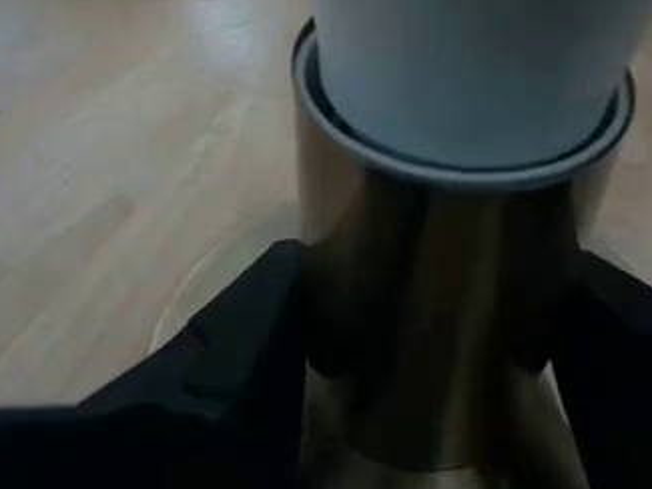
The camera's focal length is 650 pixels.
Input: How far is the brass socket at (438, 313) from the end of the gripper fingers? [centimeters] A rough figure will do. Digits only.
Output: 4
